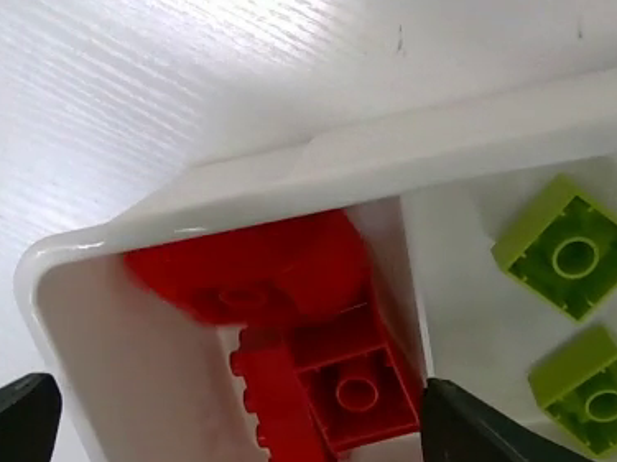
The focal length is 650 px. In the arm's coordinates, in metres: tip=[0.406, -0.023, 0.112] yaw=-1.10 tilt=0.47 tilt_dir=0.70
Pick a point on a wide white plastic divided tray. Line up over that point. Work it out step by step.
Wide white plastic divided tray: at (224, 191)
Spot straight below the gripper: (255, 306)
Error right in the image: about -0.003 m
Error up in the image: about 0.043 m
Image right, in the arm's axes = (cos(yaw), sin(yaw)) = (cos(-1.10), sin(-1.10)) = (0.454, -0.891)
Image up, in the arm's axes = (-sin(yaw), cos(yaw)) = (0.891, 0.454)
Move = error right * image right + error up * image up = -0.003 * (0.454, -0.891) + 0.043 * (0.891, 0.454) = (0.037, 0.022) m
New position = tip + move = (0.406, -0.023) + (0.037, 0.022) = (0.443, -0.001) m
Length of the move = sqrt(0.037^2 + 0.022^2) = 0.043 m
Lined up before moving (within 0.02 m)? 0.043 >= 0.02, so no
